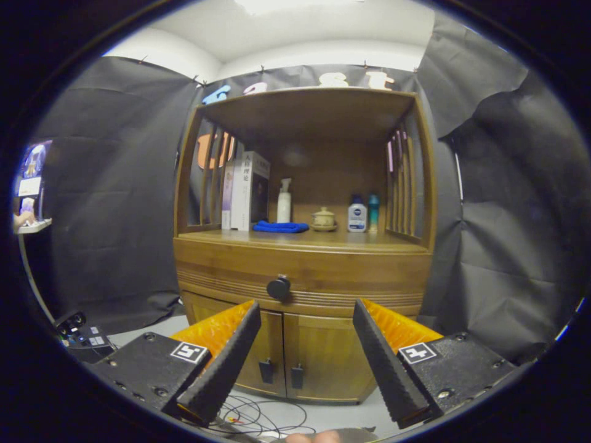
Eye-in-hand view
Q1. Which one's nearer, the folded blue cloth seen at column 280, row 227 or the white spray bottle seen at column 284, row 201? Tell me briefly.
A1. The closer one is the folded blue cloth.

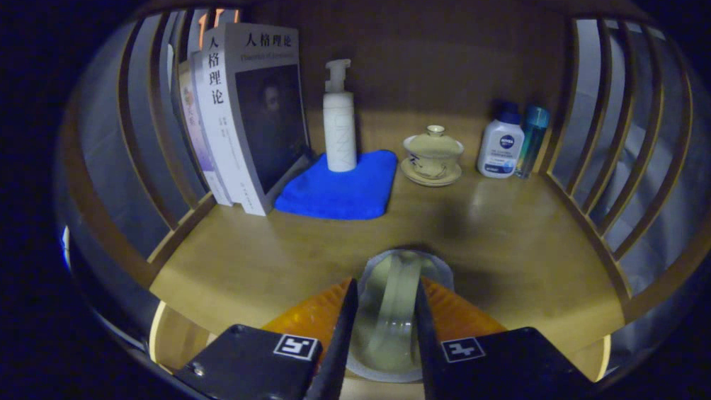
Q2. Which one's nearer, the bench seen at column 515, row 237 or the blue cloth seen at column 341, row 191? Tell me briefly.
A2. The closer one is the bench.

